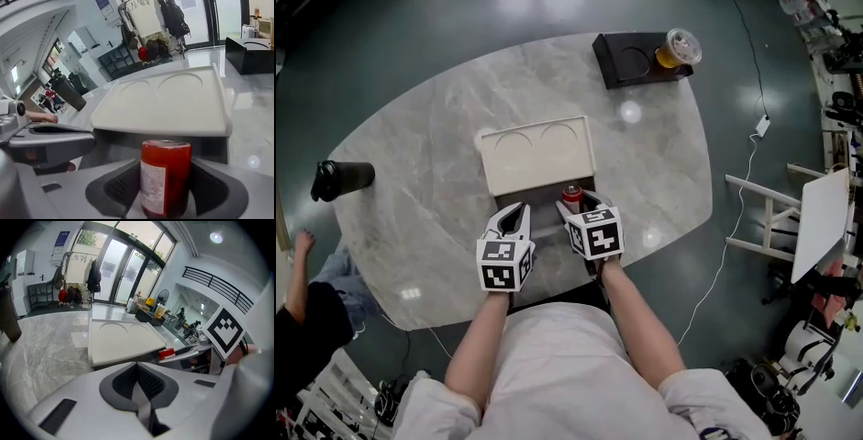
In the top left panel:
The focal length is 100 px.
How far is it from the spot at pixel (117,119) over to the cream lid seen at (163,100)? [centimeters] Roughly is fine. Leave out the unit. 9
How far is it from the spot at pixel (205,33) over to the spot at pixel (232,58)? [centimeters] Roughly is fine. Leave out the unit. 240
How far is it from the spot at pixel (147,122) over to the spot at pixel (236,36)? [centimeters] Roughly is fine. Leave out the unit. 292
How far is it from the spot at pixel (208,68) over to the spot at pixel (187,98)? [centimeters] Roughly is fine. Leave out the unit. 8
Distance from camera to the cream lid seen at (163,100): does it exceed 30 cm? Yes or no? no
